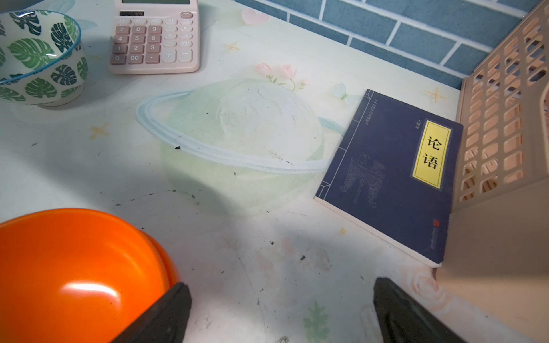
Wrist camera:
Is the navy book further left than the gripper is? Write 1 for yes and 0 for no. 0
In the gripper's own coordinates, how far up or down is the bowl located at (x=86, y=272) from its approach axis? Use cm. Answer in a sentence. The TCP, moving up or down in gripper coordinates to center on the bowl located at (x=86, y=272), needs to go 2.1 centimetres down.
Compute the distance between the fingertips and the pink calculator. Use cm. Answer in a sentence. The distance separating the pink calculator from the fingertips is 35.8 centimetres.
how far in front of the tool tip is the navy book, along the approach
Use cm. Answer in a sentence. The axial distance from the jaws to the navy book is 13.2 centimetres.
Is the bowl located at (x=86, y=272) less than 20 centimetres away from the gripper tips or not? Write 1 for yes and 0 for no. 1
